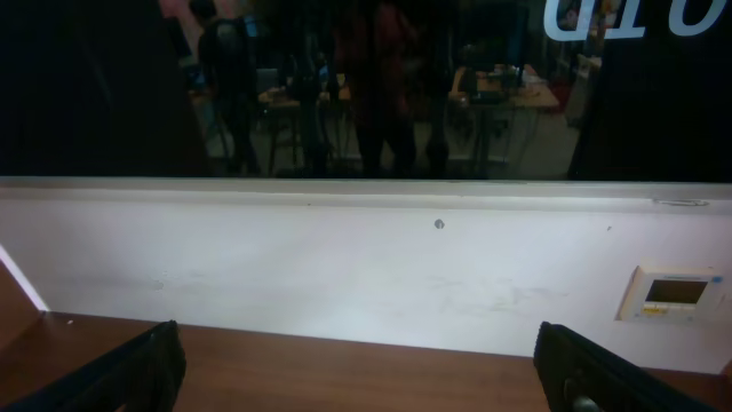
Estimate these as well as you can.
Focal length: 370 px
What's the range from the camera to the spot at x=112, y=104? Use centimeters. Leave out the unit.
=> 69.5
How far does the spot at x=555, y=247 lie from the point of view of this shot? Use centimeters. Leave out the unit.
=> 64.5
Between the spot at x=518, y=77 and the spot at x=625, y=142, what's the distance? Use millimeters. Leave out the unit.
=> 206
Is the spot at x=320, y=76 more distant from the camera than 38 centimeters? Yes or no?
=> Yes.
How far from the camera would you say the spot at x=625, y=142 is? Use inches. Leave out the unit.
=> 23.1
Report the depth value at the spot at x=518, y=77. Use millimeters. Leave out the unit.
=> 565
